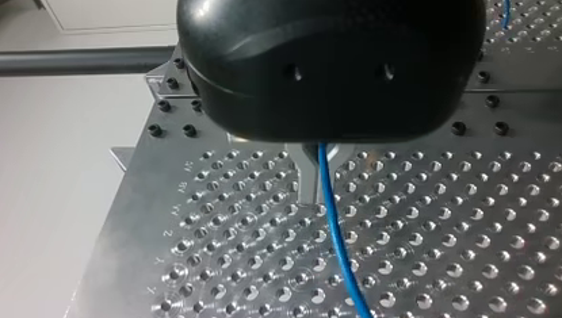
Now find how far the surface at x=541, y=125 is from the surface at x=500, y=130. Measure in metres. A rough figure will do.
0.03 m

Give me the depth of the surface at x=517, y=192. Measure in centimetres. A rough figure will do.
27 cm

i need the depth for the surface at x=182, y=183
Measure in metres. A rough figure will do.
0.31 m

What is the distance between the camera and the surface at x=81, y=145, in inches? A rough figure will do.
58 in

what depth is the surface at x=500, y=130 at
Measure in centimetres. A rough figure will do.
30 cm

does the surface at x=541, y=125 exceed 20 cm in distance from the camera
yes

